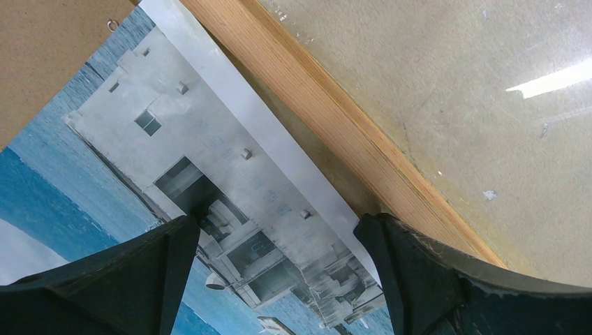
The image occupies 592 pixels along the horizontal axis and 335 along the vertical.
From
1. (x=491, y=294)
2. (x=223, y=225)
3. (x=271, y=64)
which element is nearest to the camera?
(x=491, y=294)

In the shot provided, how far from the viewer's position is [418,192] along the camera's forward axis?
0.134m

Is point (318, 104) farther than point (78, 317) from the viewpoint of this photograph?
Yes

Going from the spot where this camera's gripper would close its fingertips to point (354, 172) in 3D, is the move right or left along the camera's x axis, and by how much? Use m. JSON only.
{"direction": "right", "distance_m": 0.032}

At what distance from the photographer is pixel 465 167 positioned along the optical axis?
5.53 inches

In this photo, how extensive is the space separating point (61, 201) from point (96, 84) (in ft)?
0.211

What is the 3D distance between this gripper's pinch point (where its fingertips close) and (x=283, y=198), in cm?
1.2

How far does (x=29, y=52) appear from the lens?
126mm

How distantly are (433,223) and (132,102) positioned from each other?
0.148m

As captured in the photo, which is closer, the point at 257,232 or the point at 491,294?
the point at 491,294

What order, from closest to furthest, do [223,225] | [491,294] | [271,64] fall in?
[491,294] → [271,64] → [223,225]

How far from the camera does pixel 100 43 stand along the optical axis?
124mm

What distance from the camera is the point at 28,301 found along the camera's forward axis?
5.7cm

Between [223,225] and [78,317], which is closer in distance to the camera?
[78,317]

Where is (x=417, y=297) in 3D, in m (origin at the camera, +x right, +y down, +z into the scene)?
(0.039, 0.042, 0.100)

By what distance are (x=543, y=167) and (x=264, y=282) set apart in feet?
0.491

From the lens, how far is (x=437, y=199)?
5.56 inches

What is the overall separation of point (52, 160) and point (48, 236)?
45mm

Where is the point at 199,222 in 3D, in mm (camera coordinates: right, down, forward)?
(-51, 26, 151)

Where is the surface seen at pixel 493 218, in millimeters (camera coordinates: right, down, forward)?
(97, 24, 149)

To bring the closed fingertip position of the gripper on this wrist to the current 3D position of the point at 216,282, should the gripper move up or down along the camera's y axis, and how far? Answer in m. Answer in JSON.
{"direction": "down", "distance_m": 0.036}

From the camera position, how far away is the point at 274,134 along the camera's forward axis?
13.5 centimetres

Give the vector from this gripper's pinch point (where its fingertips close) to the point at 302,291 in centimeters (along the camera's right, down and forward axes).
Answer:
(0.9, 4.1, 1.6)

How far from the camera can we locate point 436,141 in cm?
13.7

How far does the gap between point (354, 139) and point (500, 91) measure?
0.068 metres

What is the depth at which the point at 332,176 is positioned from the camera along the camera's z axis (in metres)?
0.143

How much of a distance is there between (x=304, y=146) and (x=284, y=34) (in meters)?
0.048
